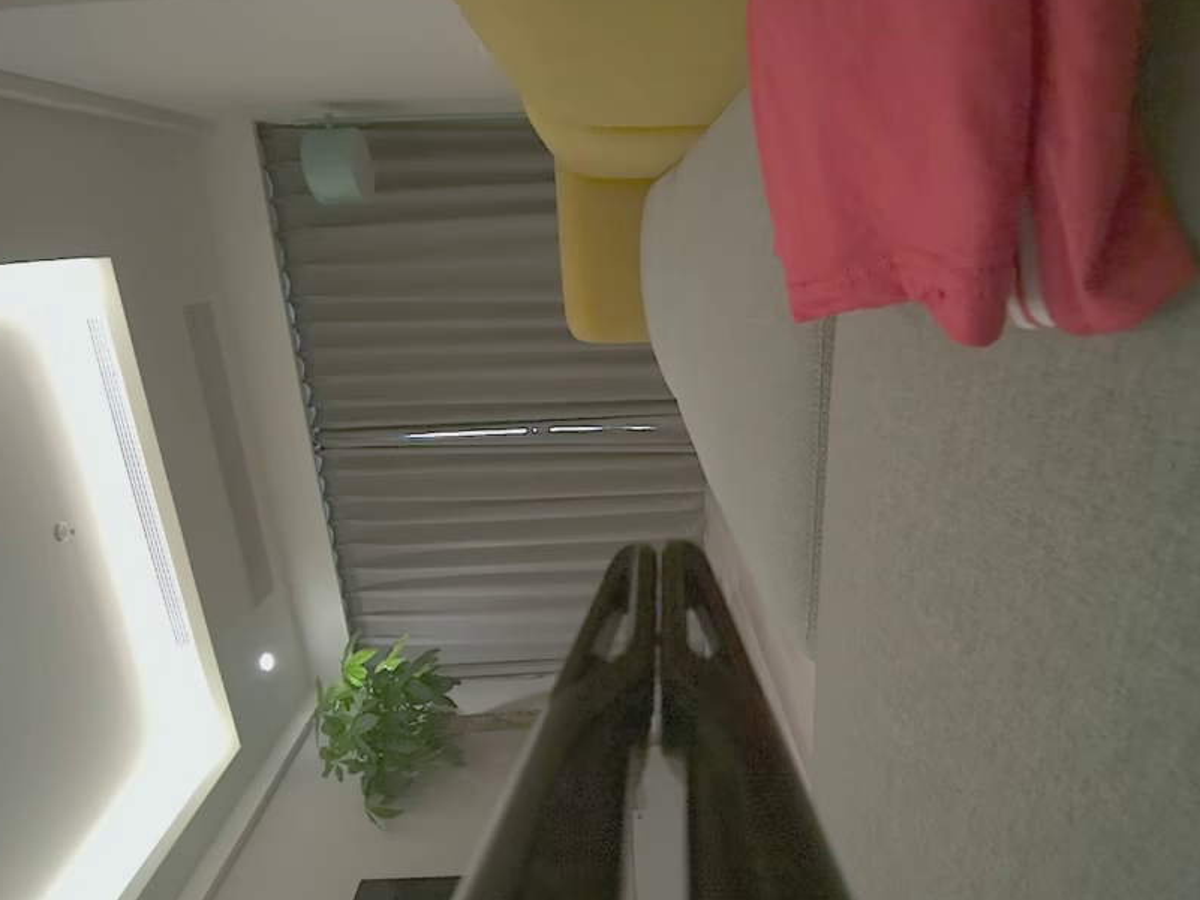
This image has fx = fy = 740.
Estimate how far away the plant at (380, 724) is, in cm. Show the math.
Physical span ≈ 68.9 cm
Edge pixels: (324, 770), (442, 675)
Span in the image = √((442 − 324)² + (770 − 675)²) = 151 px
Depth = focal length × physical span / span in the image = 740 × 68.9 / 151 = 337.7 cm
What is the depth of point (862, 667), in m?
0.326
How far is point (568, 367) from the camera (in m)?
3.694
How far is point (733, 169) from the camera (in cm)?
74.1
